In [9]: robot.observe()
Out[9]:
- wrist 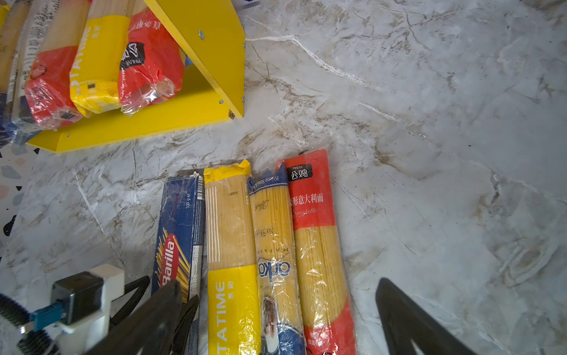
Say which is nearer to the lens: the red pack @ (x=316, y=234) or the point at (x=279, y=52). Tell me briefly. the red pack @ (x=316, y=234)
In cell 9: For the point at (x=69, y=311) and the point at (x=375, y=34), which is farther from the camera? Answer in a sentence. The point at (x=375, y=34) is further.
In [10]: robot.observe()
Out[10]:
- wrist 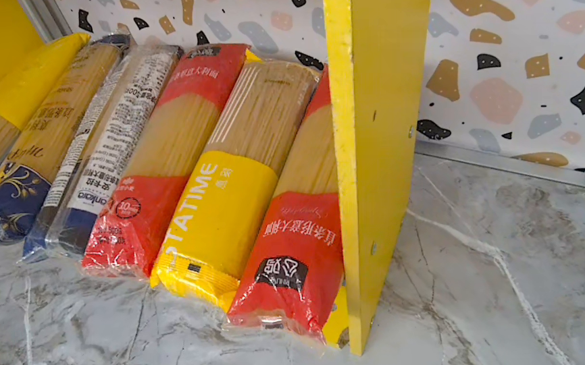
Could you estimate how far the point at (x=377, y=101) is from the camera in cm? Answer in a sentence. That's 27.5 centimetres.
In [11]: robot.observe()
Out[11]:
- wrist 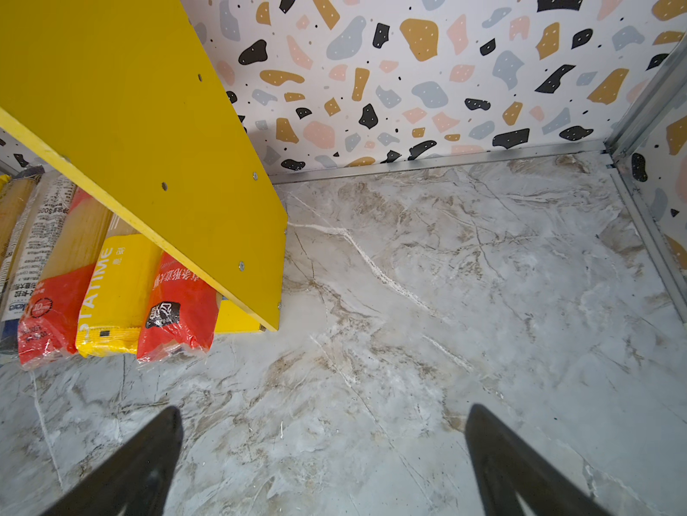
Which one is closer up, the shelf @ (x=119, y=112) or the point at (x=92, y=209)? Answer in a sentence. The shelf @ (x=119, y=112) is nearer.
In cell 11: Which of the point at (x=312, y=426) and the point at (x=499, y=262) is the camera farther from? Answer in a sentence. The farther one is the point at (x=499, y=262).
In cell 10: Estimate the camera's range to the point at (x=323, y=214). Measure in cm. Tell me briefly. Roughly 34.6 centimetres from the viewpoint.
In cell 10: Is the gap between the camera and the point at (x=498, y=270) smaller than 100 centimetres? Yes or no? yes
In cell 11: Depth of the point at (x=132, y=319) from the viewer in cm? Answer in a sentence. It's 28.6 centimetres away.
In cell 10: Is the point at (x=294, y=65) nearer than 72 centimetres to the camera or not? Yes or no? yes
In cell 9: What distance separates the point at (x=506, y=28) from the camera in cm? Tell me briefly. Around 30.2 centimetres.
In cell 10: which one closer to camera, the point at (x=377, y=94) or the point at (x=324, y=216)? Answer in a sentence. The point at (x=377, y=94) is closer to the camera.
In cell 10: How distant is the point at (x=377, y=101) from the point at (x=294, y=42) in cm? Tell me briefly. Best guess: 39.0 centimetres.
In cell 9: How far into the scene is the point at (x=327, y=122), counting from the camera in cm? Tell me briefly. Estimated at 33.9 centimetres.
